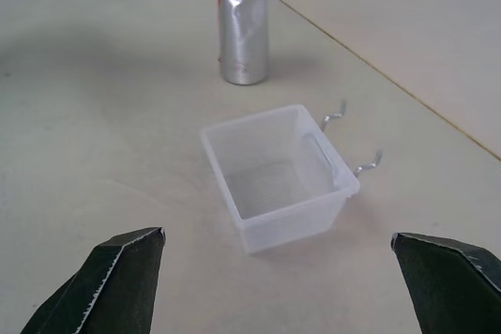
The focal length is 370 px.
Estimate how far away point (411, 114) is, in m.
0.316
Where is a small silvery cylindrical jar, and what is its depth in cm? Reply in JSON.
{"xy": [241, 0], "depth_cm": 30.2}
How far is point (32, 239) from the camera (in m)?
0.239
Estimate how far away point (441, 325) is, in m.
0.080
